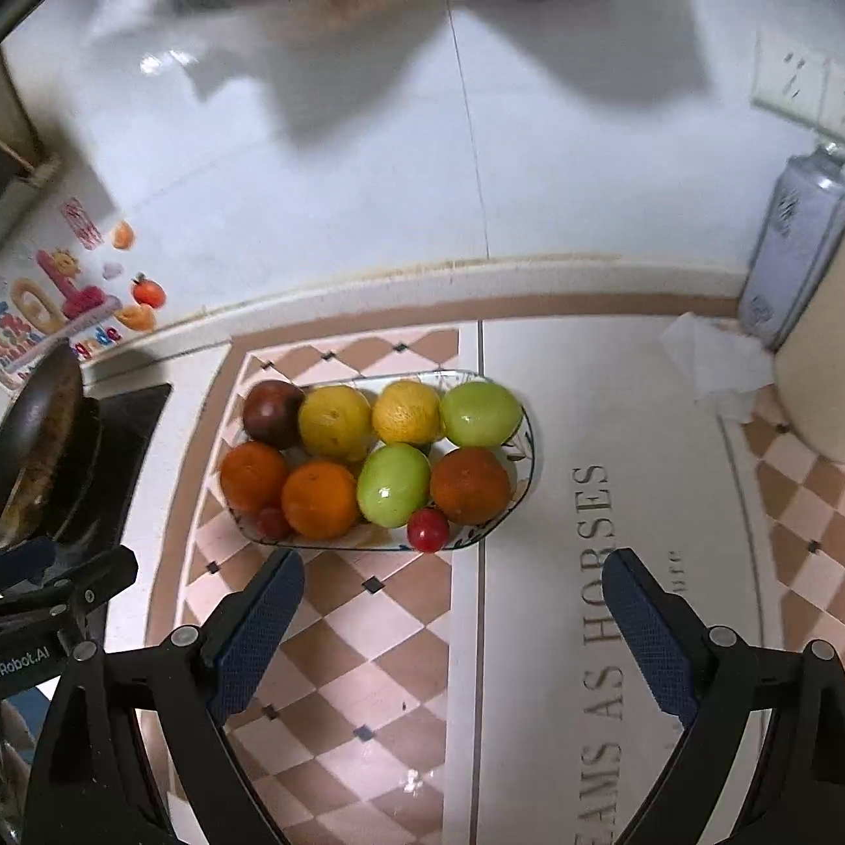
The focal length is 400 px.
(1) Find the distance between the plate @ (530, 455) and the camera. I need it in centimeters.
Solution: 29.3
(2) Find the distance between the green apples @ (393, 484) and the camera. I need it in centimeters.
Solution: 26.7
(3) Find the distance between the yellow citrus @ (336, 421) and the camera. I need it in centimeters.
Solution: 29.6
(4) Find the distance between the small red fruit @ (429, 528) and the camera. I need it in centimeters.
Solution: 25.5
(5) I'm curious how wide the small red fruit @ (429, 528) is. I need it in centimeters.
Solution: 2.8
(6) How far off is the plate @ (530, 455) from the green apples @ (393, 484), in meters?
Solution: 0.102
